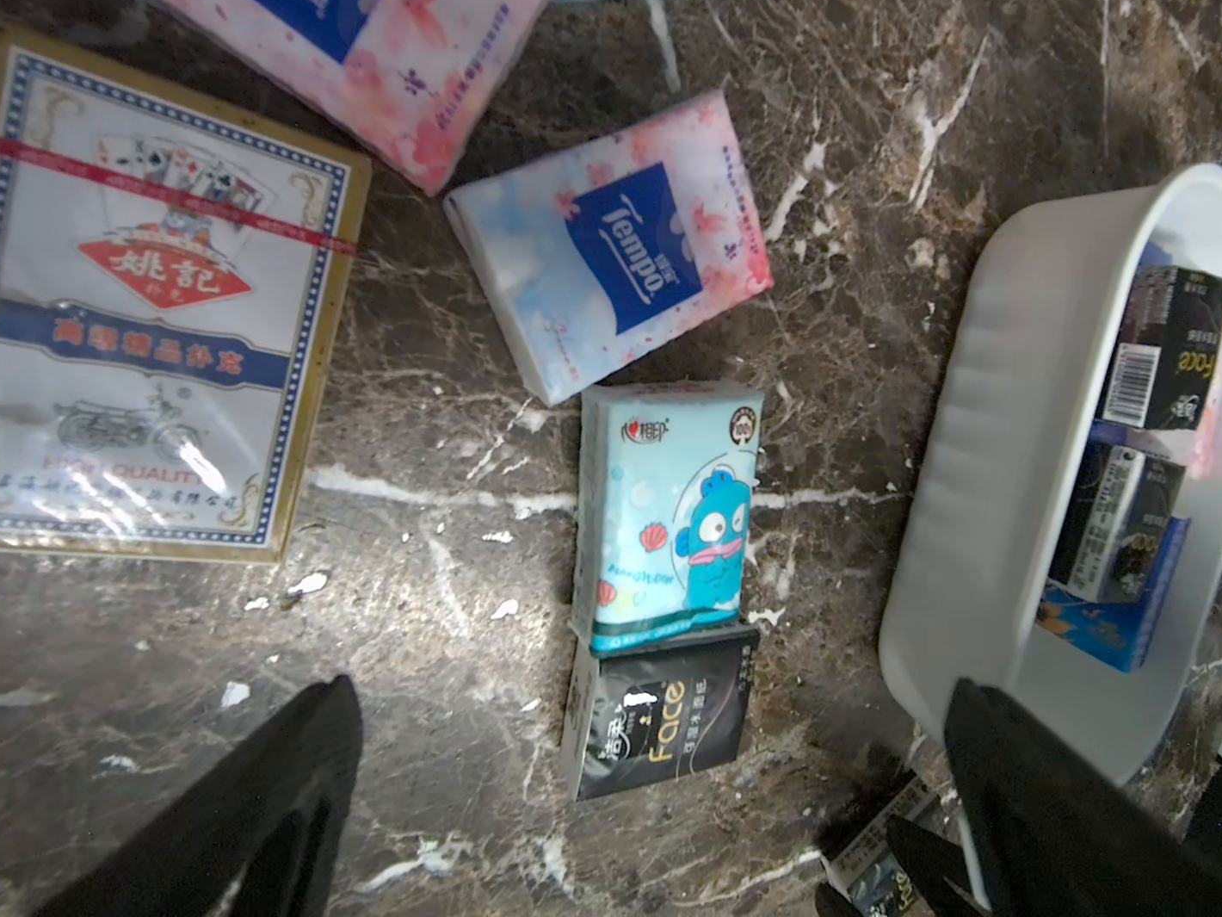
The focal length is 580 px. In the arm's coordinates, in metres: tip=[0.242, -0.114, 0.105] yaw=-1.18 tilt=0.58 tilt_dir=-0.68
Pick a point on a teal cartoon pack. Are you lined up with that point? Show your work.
Teal cartoon pack: pixel (666, 477)
Going straight down, the gripper lands at: (512, 508)
Offset right in the image ≈ 0.035 m
Offset up in the image ≈ 0.012 m
Image right, in the arm's axes = (cos(yaw), sin(yaw)) = (cos(-1.18), sin(-1.18)) = (0.381, -0.925)
Image up, in the arm's axes = (-sin(yaw), cos(yaw)) = (0.925, 0.381)
Move = offset right × image right + offset up × image up = 0.035 × (0.381, -0.925) + 0.012 × (0.925, 0.381) = (0.024, -0.028) m
New position = tip + move = (0.242, -0.114) + (0.024, -0.028) = (0.266, -0.142) m
Distance to move = √(0.024² + (-0.028)²) = 0.037 m
Lined up (within 0.02 m)? 0.037 ≥ 0.02, so no
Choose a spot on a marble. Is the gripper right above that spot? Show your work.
Marble: pixel (1004, 46)
Going straight down, the gripper lands at: (512, 508)
Offset right in the image ≈ 0.207 m
Offset up in the image ≈ 0.147 m
Image right, in the arm's axes = (cos(yaw), sin(yaw)) = (cos(-1.18), sin(-1.18)) = (0.381, -0.925)
Image up, in the arm's axes = (-sin(yaw), cos(yaw)) = (0.925, 0.381)
Move = offset right × image right + offset up × image up = 0.207 × (0.381, -0.925) + 0.147 × (0.925, 0.381) = (0.215, -0.135) m
New position = tip + move = (0.242, -0.114) + (0.215, -0.135) = (0.457, -0.249) m
Distance to move = √(0.215² + (-0.135)²) = 0.254 m
Lined up (within 0.02 m)? 0.254 ≥ 0.02, so no
